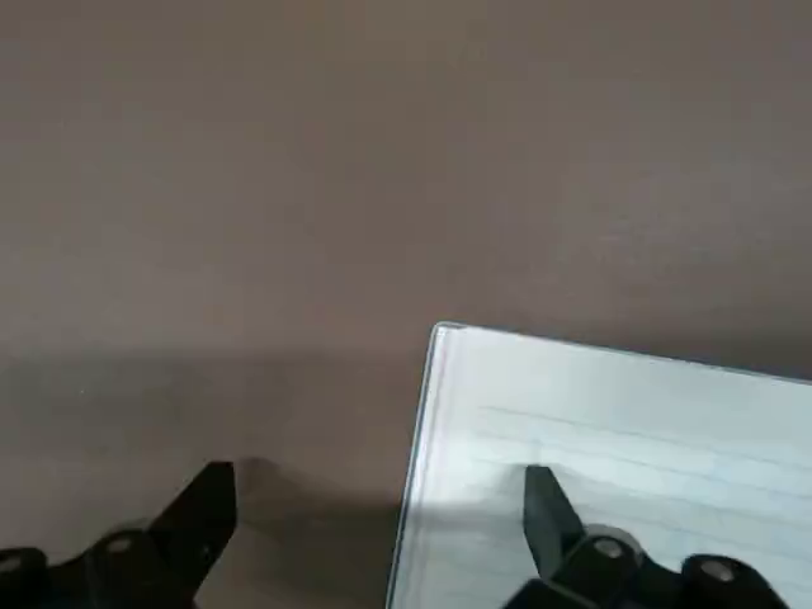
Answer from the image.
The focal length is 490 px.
Looking through the camera, the notebook at x=687, y=456 is about 14.0 centimetres away.
In the gripper frame, the vertical correction needed to align with the notebook at x=687, y=456 is 1.1 centimetres up.
The lateral shift required before the jaws line up with the notebook at x=687, y=456 is 8.8 centimetres right.
